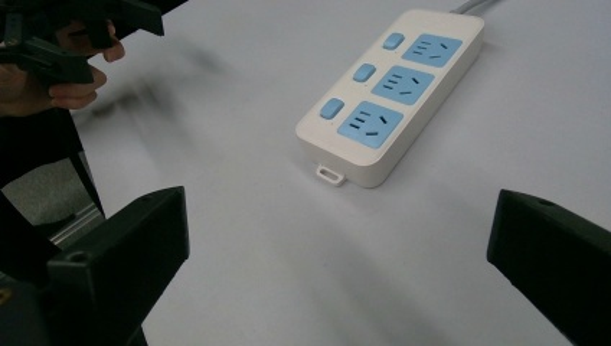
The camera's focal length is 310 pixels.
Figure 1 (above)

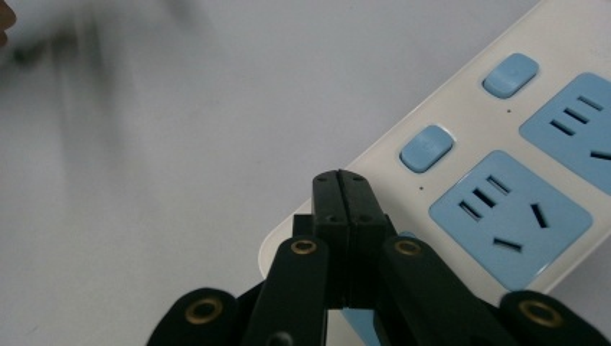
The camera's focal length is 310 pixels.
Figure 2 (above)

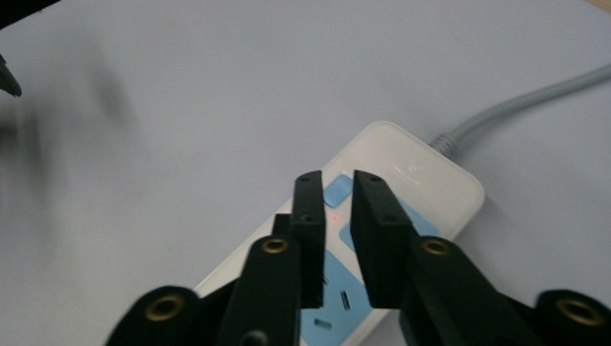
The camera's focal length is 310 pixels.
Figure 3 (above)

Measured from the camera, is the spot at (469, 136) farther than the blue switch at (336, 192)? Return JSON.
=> {"answer": true}
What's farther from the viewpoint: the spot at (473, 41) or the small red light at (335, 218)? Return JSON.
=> {"answer": "spot at (473, 41)"}
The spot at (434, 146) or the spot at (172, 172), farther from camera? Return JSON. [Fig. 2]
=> {"answer": "spot at (172, 172)"}
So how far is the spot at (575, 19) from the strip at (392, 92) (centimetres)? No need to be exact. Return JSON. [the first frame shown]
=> {"answer_cm": 17}
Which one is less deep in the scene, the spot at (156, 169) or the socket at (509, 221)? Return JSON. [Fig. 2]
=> {"answer": "socket at (509, 221)"}
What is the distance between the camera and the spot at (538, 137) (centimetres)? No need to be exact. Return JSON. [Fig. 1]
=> {"answer_cm": 20}
